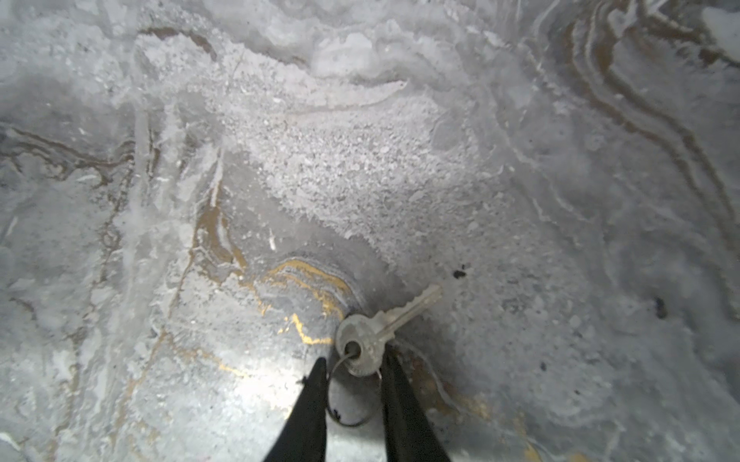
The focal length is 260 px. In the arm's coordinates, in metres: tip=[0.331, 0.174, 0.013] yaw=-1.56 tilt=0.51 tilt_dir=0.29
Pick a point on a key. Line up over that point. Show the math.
Key: at (384, 323)
Where the gripper would land: (355, 365)
Gap right in the picture ≈ 0.011 m
Gap up in the picture ≈ 0.015 m
Picture right, in the arm's axes = (cos(yaw), sin(yaw)) = (cos(-1.56), sin(-1.56)) = (0.011, -1.000)
Picture up, in the arm's axes = (-sin(yaw), cos(yaw)) = (1.000, 0.011)
Move = gap right · picture right + gap up · picture up = 0.011 · (0.011, -1.000) + 0.015 · (1.000, 0.011) = (0.015, -0.011) m
Target = tip + move = (0.331, 0.174) + (0.015, -0.011) = (0.346, 0.163) m
Distance to move = √(0.015² + (-0.011)²) = 0.019 m
Already lined up (within 0.02 m)? 0.019 < 0.02, so yes
